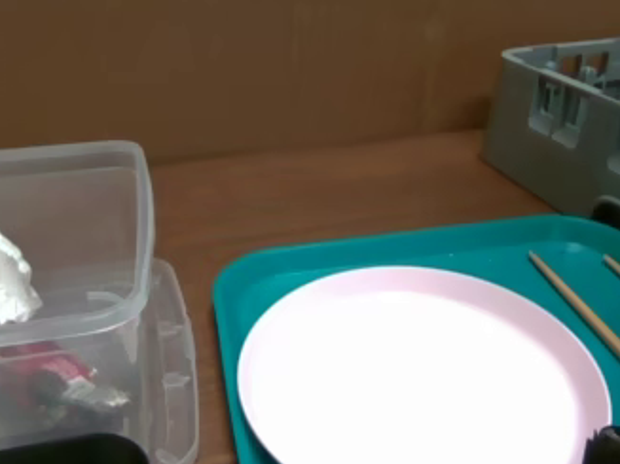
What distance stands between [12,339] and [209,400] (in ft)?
0.442

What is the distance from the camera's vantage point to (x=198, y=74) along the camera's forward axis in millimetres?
576

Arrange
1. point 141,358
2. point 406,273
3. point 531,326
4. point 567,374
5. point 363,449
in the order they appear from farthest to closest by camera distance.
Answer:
point 406,273 → point 531,326 → point 567,374 → point 363,449 → point 141,358

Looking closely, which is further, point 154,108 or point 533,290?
point 154,108

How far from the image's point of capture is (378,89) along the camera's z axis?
2.074 ft

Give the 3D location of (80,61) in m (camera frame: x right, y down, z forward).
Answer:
(-0.206, -0.153, 0.545)

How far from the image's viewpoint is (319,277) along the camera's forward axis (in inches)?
16.77

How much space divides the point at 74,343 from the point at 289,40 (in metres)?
0.426

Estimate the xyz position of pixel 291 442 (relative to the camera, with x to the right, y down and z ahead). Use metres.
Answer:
(-0.009, 0.102, 0.298)

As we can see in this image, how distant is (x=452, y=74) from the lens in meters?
0.647

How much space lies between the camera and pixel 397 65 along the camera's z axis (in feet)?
2.051

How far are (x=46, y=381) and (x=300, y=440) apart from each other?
0.125 metres

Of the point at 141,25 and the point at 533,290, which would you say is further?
the point at 141,25

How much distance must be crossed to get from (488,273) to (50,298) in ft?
0.974

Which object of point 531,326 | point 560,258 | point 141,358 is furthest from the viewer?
point 560,258

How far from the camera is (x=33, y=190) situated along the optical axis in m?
0.372

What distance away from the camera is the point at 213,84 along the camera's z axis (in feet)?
1.919

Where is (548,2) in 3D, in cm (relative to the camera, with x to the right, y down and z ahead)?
(24.5, -23.6, 63.7)

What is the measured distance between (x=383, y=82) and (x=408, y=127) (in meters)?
0.061

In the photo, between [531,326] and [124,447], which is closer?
[124,447]

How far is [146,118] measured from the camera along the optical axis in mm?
585

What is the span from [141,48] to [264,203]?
0.182 m

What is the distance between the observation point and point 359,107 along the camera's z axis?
2.087 ft
